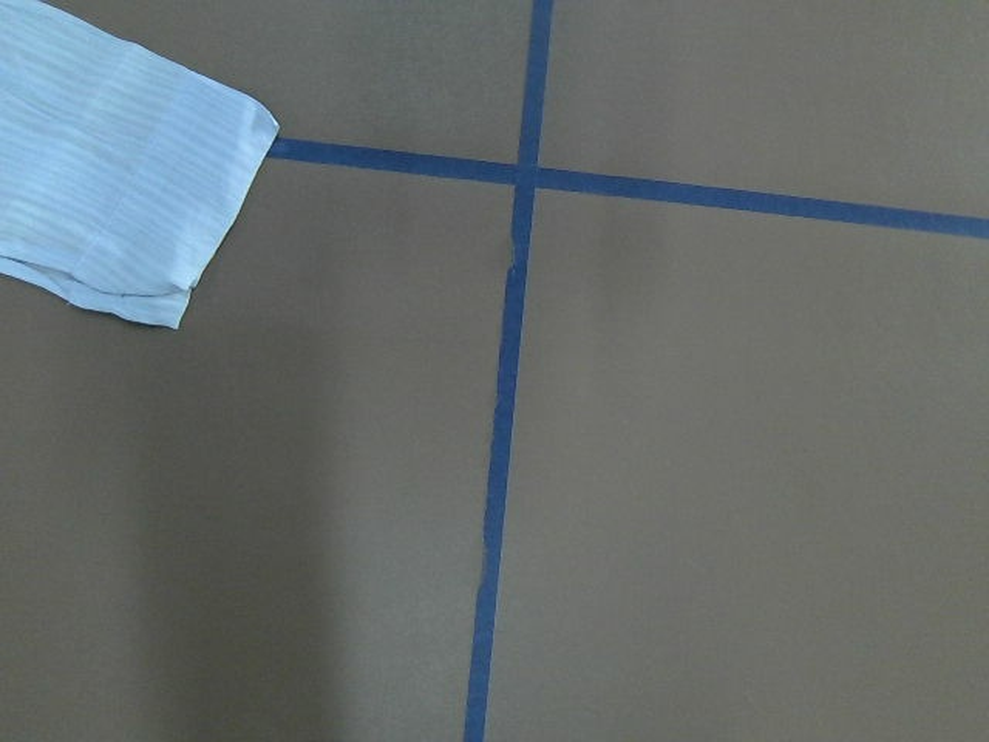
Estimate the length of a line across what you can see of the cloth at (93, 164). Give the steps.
True span ≈ 12.0 cm
Edge pixels: (40, 284), (146, 49)
Span in the image = √((146 − 40)² + (284 − 49)²) = 258 px
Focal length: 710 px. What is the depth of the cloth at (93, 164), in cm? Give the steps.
Distance = focal length × true span / span in the image = 710 × 12.0 / 258 = 33.0 cm
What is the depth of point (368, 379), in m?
0.346
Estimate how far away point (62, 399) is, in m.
0.333
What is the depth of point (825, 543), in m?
0.371
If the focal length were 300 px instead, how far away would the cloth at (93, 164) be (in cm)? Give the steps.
Distance = focal length × true span / span in the image = 300 × 12.0 / 258 = 14.0 cm
